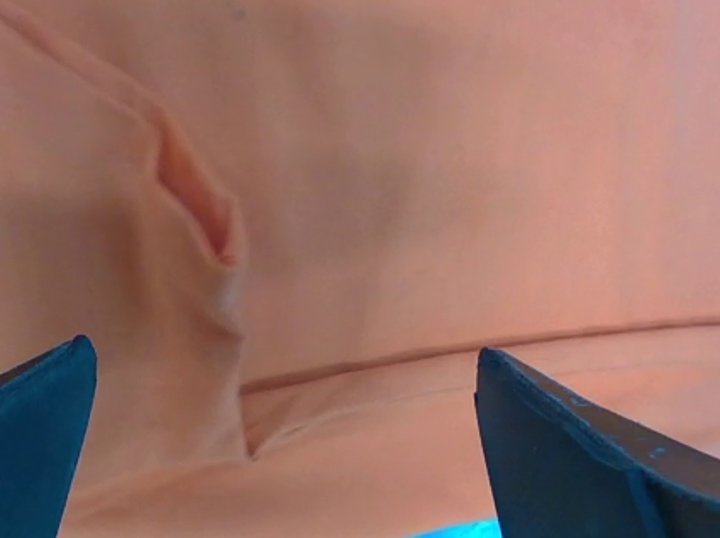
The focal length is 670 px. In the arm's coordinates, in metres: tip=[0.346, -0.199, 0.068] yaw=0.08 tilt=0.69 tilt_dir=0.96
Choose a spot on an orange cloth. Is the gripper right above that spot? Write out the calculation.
Orange cloth: pixel (532, 115)
Where the gripper would land: (203, 279)
Gap right in the picture: about 0.118 m
Gap up in the picture: about 0.043 m
Picture right, in the arm's axes = (cos(yaw), sin(yaw)) = (cos(0.08), sin(0.08)) = (0.997, 0.080)
Picture up, in the arm's axes = (-sin(yaw), cos(yaw)) = (-0.080, 0.997)
Move = gap right * picture right + gap up * picture up = 0.118 * (0.997, 0.080) + 0.043 * (-0.080, 0.997) = (0.114, 0.052) m
Goal = tip + move = (0.346, -0.199) + (0.114, 0.052) = (0.460, -0.147) m
Distance to move = sqrt(0.114^2 + 0.052^2) = 0.125 m
Lined up (within 0.02 m)? 0.125 >= 0.02, so no
